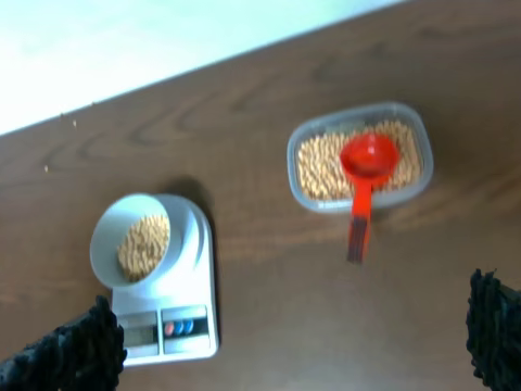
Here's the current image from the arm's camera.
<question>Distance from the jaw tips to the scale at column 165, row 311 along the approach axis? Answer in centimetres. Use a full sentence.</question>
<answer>The gripper's remaining advance to be level with the scale at column 165, row 311 is 28.2 centimetres.</answer>
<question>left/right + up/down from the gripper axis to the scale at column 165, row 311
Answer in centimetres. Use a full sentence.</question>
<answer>Aligning the claw with the scale at column 165, row 311 in the tool frame takes 15.4 centimetres left and 26.0 centimetres down.</answer>
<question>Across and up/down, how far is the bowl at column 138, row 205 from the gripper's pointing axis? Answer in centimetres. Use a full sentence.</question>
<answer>In the gripper's own frame, pointing the fingers straight at the bowl at column 138, row 205 calls for a shift of 19.2 centimetres left and 13.8 centimetres down.</answer>
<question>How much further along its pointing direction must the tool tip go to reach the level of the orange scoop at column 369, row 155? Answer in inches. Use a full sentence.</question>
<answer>In the pointing direction, the distance still to close between the jaws and the orange scoop at column 369, row 155 is 12.6 inches.</answer>
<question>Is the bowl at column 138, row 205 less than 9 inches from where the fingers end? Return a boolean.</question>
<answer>false</answer>
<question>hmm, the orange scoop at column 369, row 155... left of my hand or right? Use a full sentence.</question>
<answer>Measured against the claw, the orange scoop at column 369, row 155 lies right.</answer>
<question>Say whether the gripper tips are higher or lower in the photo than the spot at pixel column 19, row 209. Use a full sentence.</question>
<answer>In the photo, the gripper tips appear lower than the spot at pixel column 19, row 209.</answer>
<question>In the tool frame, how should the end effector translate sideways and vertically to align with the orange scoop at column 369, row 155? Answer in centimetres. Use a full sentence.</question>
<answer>Aligning the claw with the orange scoop at column 369, row 155 in the gripper frame takes 10.1 centimetres right and 5.9 centimetres down.</answer>
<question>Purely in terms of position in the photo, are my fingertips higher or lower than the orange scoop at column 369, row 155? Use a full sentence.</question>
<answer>In the photo, the fingertips appear lower than the orange scoop at column 369, row 155.</answer>
